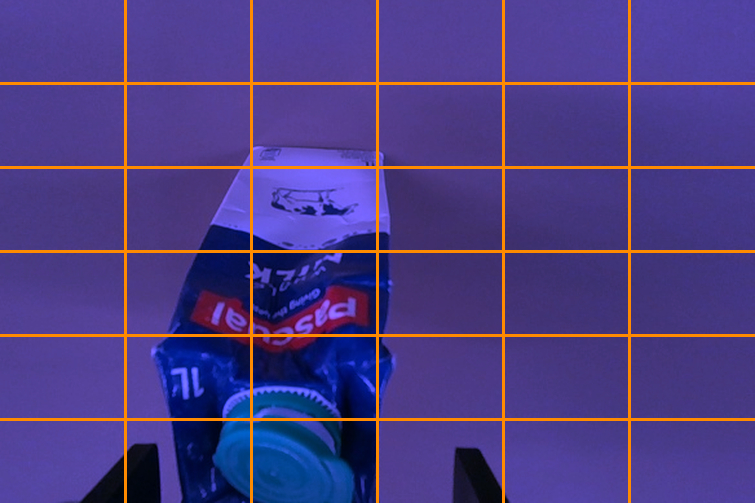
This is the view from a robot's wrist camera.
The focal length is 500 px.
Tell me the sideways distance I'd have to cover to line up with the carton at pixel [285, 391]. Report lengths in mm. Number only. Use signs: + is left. 4
